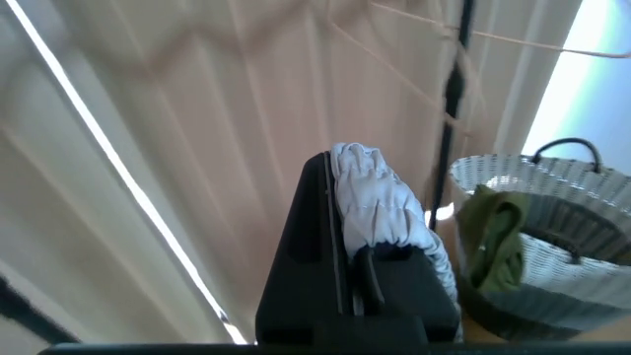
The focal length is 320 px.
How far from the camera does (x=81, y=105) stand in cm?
44.1

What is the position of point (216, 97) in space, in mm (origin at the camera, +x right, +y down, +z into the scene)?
(-158, -133, 534)

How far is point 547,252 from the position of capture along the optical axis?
2.217 feet

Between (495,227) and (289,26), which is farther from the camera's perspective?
(495,227)

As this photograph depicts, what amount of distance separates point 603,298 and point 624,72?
776mm

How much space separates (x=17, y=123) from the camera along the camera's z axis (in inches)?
17.95

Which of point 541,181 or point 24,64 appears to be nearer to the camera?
point 24,64

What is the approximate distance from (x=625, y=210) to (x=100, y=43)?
3.826 ft

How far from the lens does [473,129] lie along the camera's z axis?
1078 mm

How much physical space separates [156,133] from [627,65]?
4.499 feet

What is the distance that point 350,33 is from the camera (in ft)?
2.086

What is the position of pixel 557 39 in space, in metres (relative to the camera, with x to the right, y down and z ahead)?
(0.802, -0.446, 1.031)

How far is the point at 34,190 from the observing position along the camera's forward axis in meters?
0.518

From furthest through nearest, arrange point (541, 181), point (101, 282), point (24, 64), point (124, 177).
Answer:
point (541, 181)
point (101, 282)
point (124, 177)
point (24, 64)

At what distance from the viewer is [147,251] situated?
649mm

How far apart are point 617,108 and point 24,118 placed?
1.581 meters

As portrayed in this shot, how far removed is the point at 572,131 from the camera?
3.946 ft

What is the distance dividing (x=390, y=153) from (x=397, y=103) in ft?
0.508

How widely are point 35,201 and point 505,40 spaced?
1.148 m

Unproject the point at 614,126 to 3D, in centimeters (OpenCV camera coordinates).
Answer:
(106.1, -17.5, 110.6)

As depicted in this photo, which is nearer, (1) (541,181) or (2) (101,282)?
(2) (101,282)

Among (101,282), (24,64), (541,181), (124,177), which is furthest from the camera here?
(541,181)

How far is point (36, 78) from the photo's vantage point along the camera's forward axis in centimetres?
41.2
